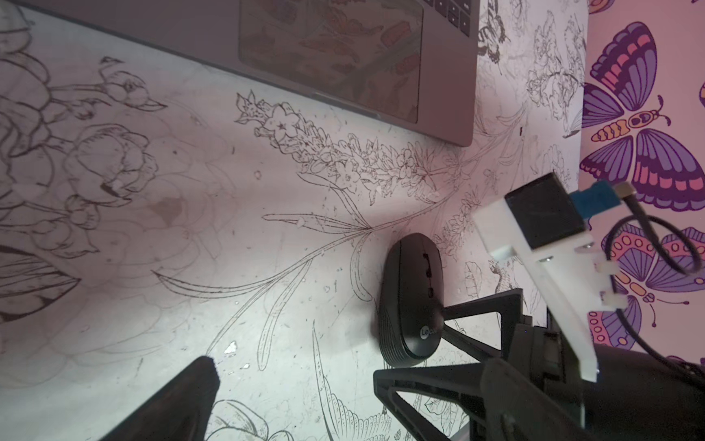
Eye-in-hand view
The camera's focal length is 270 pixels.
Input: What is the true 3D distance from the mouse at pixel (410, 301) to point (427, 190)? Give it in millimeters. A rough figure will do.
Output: Roughly 96 mm.
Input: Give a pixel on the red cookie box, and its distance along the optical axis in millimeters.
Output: I can't spot any red cookie box.
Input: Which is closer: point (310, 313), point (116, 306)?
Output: Going with point (116, 306).
